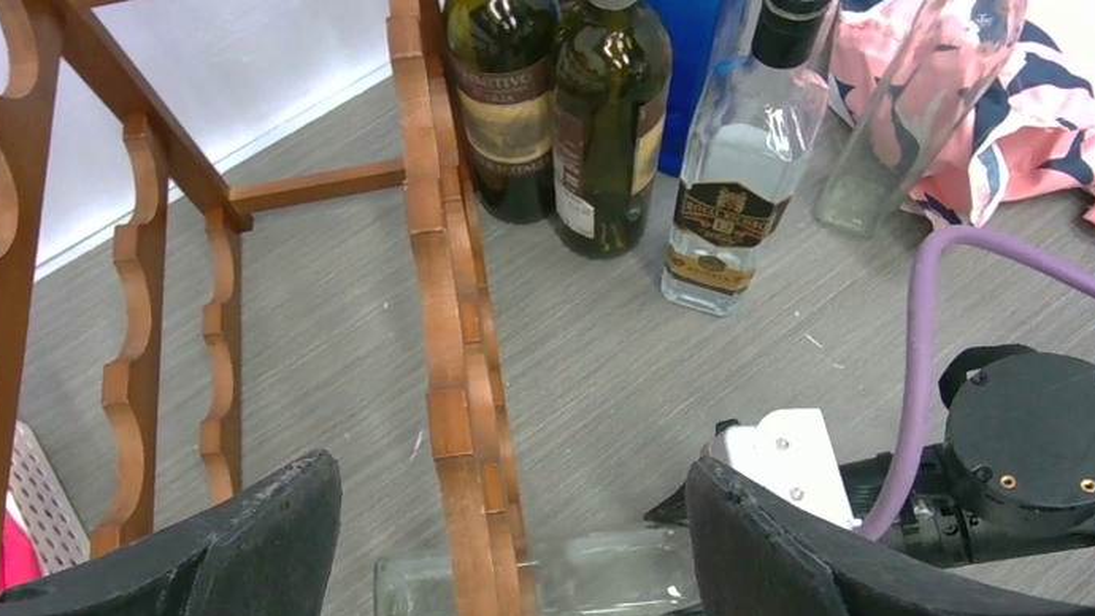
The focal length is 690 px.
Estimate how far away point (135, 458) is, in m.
0.394
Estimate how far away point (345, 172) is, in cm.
57.6
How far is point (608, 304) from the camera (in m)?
0.548
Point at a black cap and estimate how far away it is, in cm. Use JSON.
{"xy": [781, 48], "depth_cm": 32.1}
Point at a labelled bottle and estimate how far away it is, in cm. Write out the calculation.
Pixel: (762, 102)
Edge pixels: (692, 129), (804, 170)
Apparent size = √((804 − 692)² + (170 − 129)²) = 119 px
Physical size ≈ 6.4 cm
Distance from the camera = focal length × physical size ÷ apparent size = 690 × 6.4 ÷ 119 = 37.1 cm
